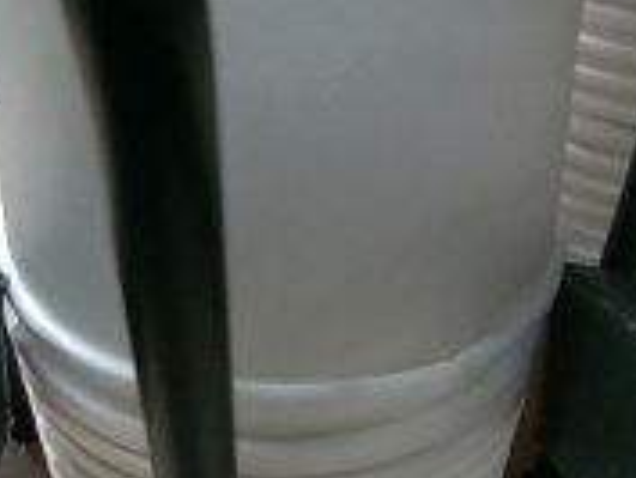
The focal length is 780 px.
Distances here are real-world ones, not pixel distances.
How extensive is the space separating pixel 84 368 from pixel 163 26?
5.4cm

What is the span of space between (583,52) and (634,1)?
0.011m

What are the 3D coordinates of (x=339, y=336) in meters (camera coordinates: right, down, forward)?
(0.002, 0.008, 0.068)

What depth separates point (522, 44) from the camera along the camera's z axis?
0.206 feet

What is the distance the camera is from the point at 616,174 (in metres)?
0.141

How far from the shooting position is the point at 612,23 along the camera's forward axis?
12.8 centimetres

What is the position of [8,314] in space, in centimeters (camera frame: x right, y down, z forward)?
(-3.7, 0.9, 8.8)

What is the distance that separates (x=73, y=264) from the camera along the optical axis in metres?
0.071

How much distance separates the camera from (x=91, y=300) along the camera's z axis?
7.2 centimetres

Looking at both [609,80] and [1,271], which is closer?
[1,271]

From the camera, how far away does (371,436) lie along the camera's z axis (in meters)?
0.073

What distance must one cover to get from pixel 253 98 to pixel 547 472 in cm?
9.1

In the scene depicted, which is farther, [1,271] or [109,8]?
[1,271]

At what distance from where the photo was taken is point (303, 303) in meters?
0.065

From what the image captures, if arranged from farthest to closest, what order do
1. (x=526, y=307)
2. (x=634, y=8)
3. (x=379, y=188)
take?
1. (x=634, y=8)
2. (x=526, y=307)
3. (x=379, y=188)

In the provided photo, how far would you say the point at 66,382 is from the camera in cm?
8.0

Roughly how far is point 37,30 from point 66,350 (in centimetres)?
3.4

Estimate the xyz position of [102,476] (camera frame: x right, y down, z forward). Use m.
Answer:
(-0.024, 0.026, 0.084)

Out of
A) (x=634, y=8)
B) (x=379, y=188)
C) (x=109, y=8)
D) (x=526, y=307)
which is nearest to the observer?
(x=109, y=8)

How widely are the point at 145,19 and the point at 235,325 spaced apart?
3.9 cm

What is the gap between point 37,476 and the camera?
0.376 ft

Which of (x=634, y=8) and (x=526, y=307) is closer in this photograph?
(x=526, y=307)

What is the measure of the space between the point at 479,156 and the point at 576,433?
0.139 feet
